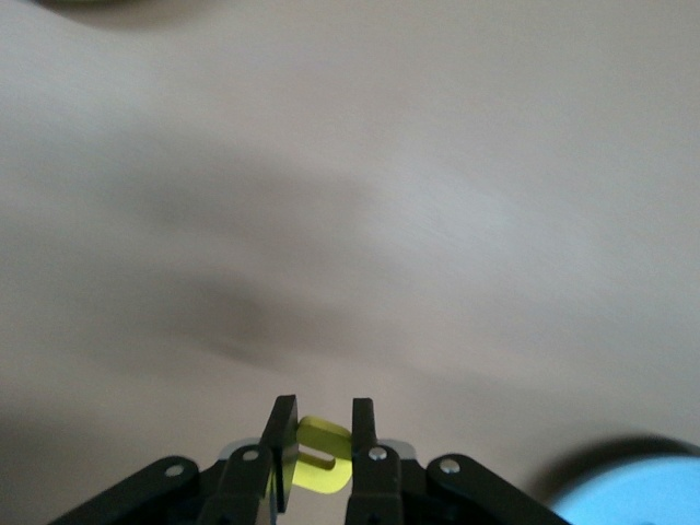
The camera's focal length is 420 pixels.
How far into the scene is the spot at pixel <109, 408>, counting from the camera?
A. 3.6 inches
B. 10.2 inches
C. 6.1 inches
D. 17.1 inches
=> B. 10.2 inches
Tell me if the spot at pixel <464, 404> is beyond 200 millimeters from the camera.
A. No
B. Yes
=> B. Yes
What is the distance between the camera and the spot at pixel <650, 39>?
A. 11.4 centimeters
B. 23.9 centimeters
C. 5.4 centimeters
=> B. 23.9 centimeters
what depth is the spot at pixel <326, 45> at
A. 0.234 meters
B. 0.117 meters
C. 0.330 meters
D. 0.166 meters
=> A. 0.234 meters
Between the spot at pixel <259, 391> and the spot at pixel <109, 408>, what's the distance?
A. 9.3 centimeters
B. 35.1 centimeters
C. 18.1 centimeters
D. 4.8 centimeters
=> A. 9.3 centimeters
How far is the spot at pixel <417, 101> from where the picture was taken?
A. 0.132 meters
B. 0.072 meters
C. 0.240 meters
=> C. 0.240 meters
